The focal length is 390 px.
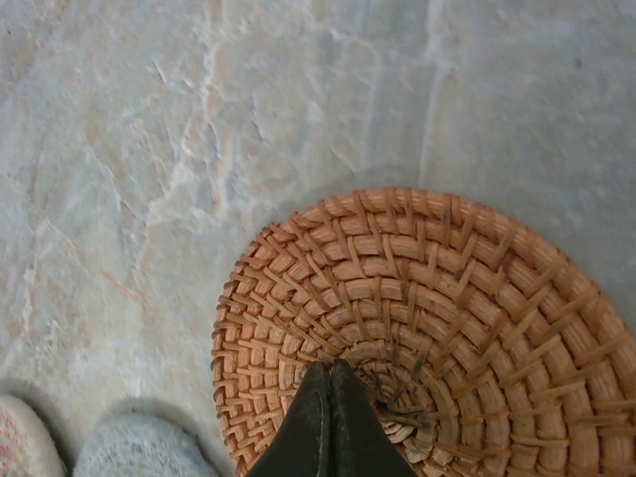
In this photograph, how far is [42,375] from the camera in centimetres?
18.0

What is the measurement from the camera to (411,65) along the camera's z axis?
86mm

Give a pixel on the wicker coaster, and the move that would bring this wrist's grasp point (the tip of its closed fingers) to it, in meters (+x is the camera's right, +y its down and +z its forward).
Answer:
[437, 299], offset (0.022, -0.022, -0.013)

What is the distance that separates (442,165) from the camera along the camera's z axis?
85 millimetres

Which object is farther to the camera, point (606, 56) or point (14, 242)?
point (14, 242)

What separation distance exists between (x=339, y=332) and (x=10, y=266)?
0.588ft

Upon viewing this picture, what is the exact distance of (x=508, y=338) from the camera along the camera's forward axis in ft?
0.25

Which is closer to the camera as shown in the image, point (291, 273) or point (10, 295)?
point (291, 273)

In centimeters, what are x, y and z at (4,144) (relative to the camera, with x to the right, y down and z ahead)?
(-14.6, -4.3, 17.7)

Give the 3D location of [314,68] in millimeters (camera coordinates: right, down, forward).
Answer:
(-2, -43, 98)

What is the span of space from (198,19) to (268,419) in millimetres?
118

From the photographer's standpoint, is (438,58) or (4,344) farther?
(4,344)

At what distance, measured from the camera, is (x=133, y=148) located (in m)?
0.13

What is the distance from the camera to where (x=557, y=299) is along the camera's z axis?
72 millimetres

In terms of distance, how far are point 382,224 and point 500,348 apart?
0.115 feet

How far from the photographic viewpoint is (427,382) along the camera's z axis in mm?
85

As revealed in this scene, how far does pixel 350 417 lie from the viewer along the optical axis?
0.07 m

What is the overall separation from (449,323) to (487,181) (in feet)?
0.10
